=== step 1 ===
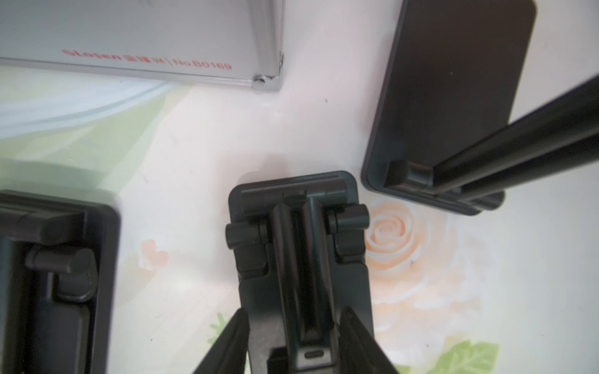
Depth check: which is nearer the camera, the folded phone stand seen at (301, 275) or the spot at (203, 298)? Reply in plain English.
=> Of the folded phone stand seen at (301, 275) and the spot at (203, 298), the lower depth value goes to the folded phone stand seen at (301, 275).
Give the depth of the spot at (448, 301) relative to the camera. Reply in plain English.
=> From the lens, the spot at (448, 301) is about 130 mm away.
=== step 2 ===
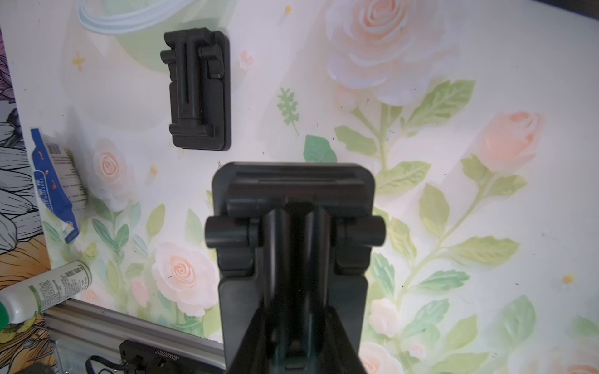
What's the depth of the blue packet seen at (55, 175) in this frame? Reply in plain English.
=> Measured from the camera, the blue packet seen at (55, 175) is 274 mm away.
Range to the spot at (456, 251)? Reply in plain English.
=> From the lens, the spot at (456, 251) is about 207 mm away.
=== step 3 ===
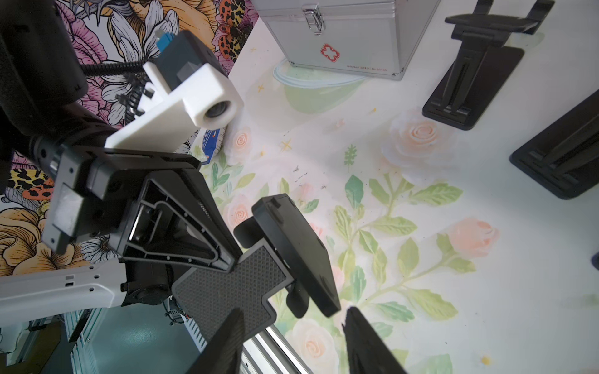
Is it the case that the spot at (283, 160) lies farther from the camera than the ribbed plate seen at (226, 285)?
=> yes
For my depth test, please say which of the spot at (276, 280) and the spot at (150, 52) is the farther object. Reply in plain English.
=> Of the spot at (276, 280) and the spot at (150, 52), the more distant from the viewpoint is the spot at (150, 52).
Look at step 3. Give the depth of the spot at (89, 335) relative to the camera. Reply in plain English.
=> Relative to the camera, the spot at (89, 335) sits at a depth of 635 mm.
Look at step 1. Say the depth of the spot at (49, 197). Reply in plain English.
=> The distance between the lens and the spot at (49, 197) is 117 mm.
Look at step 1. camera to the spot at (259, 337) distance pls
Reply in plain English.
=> The spot at (259, 337) appears at a camera distance of 102 mm.
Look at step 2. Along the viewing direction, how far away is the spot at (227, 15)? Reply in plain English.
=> The camera sees the spot at (227, 15) at a depth of 222 mm.
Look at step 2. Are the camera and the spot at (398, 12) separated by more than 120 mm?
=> yes
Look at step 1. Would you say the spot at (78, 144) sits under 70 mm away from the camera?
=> no
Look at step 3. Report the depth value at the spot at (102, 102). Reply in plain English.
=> The spot at (102, 102) sits 484 mm from the camera.
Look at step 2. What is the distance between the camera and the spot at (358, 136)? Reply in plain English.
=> Judging by eye, the spot at (358, 136) is 210 mm from the camera.
